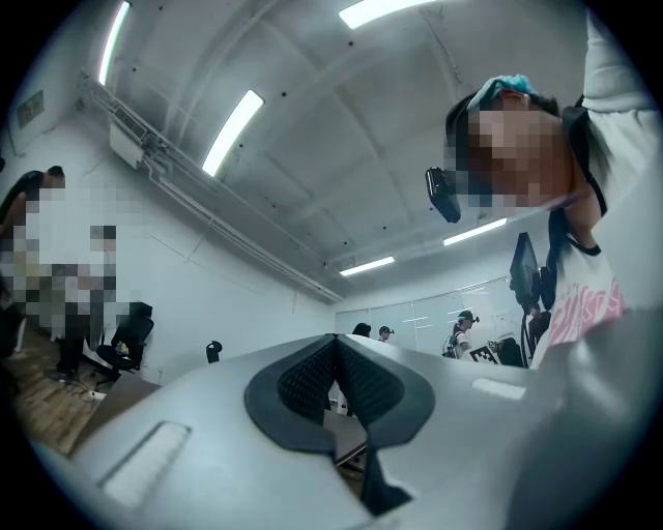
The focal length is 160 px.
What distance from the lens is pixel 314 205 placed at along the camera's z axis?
3.045 metres

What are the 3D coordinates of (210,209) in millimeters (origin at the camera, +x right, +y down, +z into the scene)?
(-2388, -970, 2511)

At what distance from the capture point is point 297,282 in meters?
4.037

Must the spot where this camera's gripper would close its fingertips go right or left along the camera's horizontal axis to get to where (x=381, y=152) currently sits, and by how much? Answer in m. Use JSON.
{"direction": "right", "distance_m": 0.767}

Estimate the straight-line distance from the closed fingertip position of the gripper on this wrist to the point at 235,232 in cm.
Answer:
287.5

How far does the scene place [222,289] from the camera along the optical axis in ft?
7.990

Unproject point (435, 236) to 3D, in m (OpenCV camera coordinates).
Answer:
(2.531, -0.563, 3.448)

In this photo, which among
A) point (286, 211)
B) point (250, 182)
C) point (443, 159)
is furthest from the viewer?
point (286, 211)

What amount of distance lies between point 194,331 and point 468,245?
18.741ft

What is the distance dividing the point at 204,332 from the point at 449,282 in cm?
484.1

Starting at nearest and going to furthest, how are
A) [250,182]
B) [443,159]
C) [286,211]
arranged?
[443,159] → [250,182] → [286,211]

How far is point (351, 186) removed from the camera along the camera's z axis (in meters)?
2.710

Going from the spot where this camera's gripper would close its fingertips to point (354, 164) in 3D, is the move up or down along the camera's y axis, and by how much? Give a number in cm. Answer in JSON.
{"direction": "up", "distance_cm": 164.9}

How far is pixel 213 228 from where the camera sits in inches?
89.90

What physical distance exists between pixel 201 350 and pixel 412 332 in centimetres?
397.7

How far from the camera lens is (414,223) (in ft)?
10.657

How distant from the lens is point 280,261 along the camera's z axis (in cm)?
304.6

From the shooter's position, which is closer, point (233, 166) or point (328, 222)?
point (233, 166)

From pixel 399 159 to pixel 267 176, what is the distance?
2328 millimetres

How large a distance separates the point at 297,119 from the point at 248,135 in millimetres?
836

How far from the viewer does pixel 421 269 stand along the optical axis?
3581mm

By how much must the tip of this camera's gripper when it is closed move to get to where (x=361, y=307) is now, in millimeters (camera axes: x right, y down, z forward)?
(746, 1279, 4000)

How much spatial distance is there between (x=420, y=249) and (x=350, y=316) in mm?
2565

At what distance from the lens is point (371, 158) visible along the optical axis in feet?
7.432

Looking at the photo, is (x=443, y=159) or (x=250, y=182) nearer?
(x=443, y=159)

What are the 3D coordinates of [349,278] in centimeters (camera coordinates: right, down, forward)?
(48.8, 59.4, 463.6)

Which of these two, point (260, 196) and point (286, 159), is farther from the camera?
point (260, 196)
